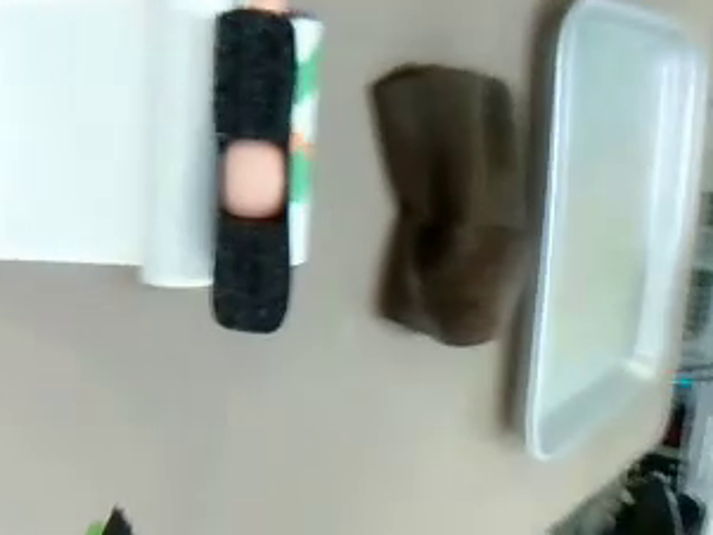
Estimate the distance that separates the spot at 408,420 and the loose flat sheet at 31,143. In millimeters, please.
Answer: 337 mm
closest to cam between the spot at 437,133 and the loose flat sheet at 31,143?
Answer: the loose flat sheet at 31,143
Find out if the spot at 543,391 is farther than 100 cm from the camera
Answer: no
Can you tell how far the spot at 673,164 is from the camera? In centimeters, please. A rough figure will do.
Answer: 82 cm
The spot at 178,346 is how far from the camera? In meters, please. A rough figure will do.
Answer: 0.39 m
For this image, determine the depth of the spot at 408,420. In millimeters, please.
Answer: 547 mm
